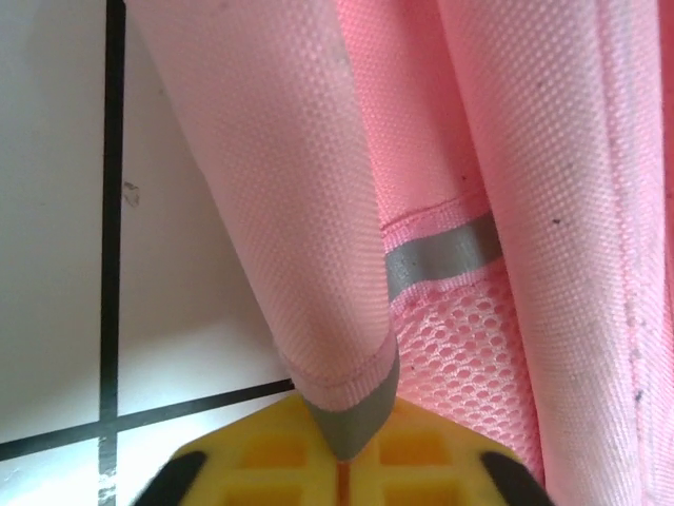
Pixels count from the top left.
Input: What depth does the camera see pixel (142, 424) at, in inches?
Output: About 4 in
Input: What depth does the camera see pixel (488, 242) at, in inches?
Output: About 3 in
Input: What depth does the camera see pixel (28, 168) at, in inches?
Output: About 3 in
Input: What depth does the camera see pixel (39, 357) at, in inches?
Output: About 3 in
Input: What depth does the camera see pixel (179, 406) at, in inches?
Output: About 4 in
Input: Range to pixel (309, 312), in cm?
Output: About 6 cm
